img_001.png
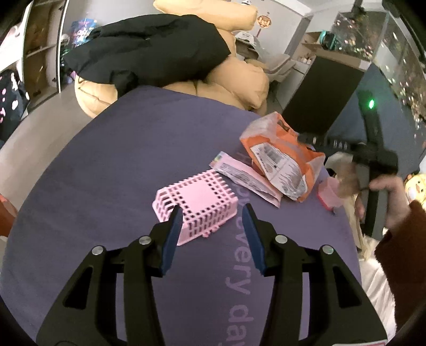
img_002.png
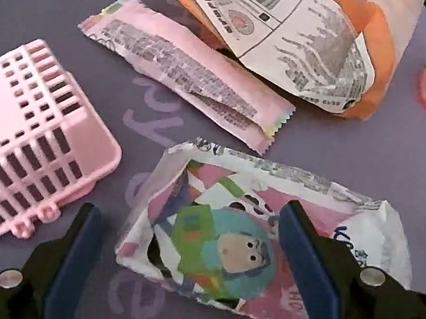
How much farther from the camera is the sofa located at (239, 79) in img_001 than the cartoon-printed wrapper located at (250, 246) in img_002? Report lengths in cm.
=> 38.5 centimetres
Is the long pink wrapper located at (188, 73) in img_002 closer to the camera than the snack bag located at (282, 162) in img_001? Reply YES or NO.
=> YES
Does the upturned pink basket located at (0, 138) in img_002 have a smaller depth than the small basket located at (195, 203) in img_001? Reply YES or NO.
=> YES
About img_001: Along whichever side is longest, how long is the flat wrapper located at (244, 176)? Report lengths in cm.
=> ~11.5 centimetres
